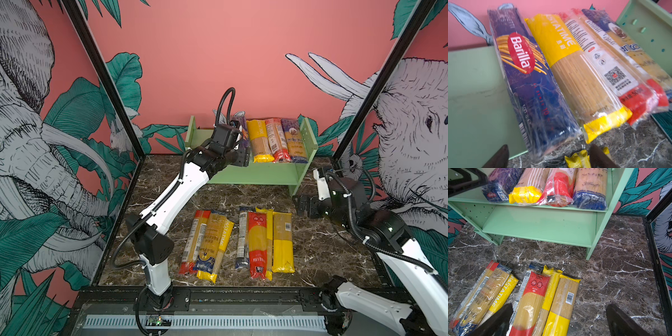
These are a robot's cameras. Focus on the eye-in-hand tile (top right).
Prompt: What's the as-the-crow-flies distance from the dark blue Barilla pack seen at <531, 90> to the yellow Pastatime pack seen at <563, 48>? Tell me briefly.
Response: Looks like 10 centimeters.

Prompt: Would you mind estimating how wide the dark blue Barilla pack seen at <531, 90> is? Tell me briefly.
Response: 6 centimeters, roughly.

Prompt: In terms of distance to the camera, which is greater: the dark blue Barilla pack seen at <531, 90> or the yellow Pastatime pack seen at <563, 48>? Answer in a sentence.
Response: I think the yellow Pastatime pack.

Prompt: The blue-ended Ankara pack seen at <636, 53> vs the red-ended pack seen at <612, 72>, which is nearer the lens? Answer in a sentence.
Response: The red-ended pack is closer.

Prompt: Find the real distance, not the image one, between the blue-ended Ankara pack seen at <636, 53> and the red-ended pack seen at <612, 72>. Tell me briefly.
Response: 9 centimeters

